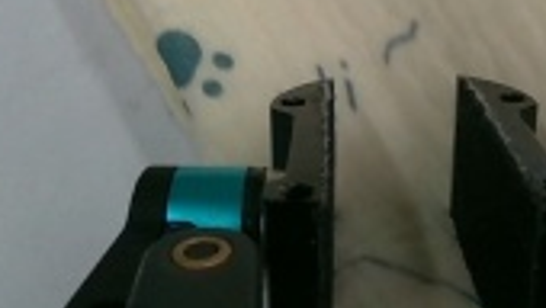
> Give me the depth of the point at (223, 174). Give it in centimeters. Answer in JSON.
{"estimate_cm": 8.4}
> From this vantage point, how far off is the point at (489, 52) in centimeters? Answer in JSON.
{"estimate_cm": 10.7}
> Report the depth value at the point at (338, 56). Give it in centimeters. Answer in JSON.
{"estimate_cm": 12.6}
